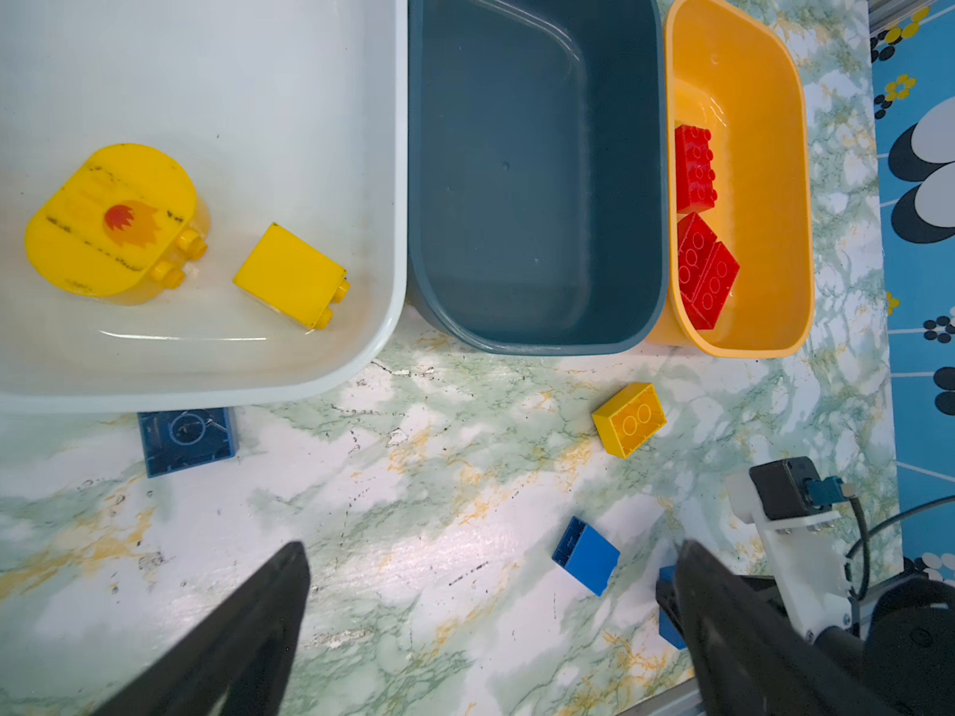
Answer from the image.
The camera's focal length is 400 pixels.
[request] Suppose the red lego seen at (693,155) gets nudged to the left in the picture; would it end up more centred?
[reply] yes
[request] To close the sideways distance to the red lego seen at (693,155), should the arm shift right or left as seen by the wrist camera?
[reply] right
